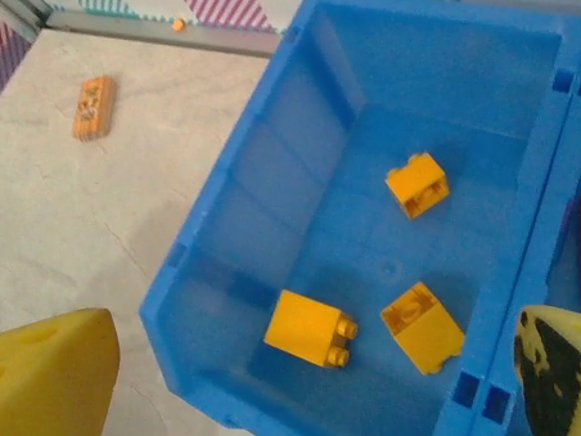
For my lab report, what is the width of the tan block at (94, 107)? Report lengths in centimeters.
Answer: Approximately 3.3 cm.
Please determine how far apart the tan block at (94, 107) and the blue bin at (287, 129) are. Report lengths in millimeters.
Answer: Roughly 244 mm in a straight line.
